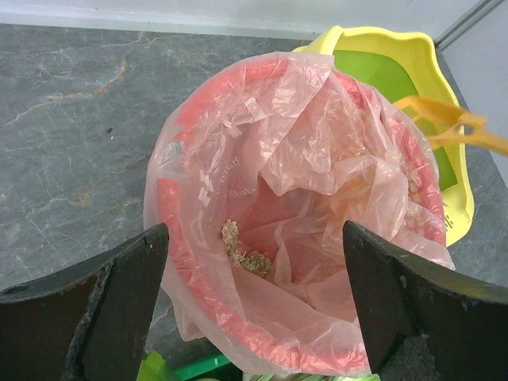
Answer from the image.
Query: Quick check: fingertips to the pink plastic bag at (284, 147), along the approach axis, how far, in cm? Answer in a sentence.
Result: Along where the gripper points, the separation between its tips and the pink plastic bag at (284, 147) is 14.1 cm.
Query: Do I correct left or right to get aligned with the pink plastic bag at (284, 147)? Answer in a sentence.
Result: Relative to the gripper, the pink plastic bag at (284, 147) is on the right.
